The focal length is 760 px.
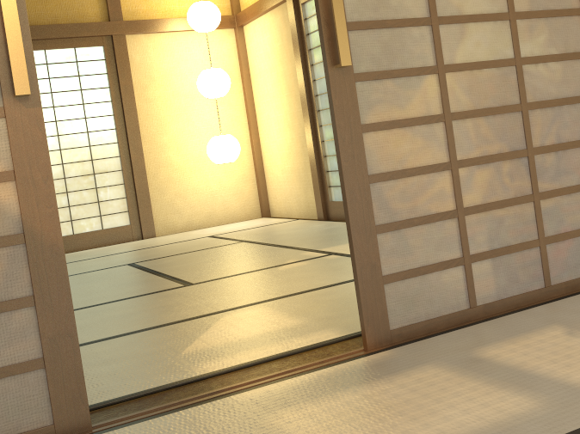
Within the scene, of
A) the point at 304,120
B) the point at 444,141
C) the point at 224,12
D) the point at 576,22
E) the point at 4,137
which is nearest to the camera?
the point at 4,137

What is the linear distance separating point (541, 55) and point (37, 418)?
224 centimetres

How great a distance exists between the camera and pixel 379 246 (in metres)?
2.69

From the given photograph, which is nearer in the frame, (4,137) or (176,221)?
(4,137)

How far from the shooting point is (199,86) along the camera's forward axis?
26.4ft

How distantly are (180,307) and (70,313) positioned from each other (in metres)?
1.78

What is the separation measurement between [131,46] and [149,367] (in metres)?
6.05

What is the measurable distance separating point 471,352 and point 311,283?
1.76m

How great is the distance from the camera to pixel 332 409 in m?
2.14

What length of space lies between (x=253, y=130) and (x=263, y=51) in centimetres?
97

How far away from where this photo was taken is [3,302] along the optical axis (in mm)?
2200

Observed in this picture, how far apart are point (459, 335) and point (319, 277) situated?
5.52 feet

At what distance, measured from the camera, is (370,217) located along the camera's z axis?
8.74 feet

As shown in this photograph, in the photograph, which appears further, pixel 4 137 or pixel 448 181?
pixel 448 181

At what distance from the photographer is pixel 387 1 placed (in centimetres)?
269

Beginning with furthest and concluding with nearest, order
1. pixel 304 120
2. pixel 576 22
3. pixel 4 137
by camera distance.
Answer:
pixel 304 120, pixel 576 22, pixel 4 137

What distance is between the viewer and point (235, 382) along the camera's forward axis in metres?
2.59

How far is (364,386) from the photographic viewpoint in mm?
2296

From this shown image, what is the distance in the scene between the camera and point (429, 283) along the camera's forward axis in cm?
278

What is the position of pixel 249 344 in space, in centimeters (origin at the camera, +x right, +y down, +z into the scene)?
(-15, 49, 302)

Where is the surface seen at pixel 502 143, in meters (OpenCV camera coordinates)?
(0.83, -0.28, 2.91)

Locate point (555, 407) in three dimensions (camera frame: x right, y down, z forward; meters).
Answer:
(0.66, 0.47, 1.89)
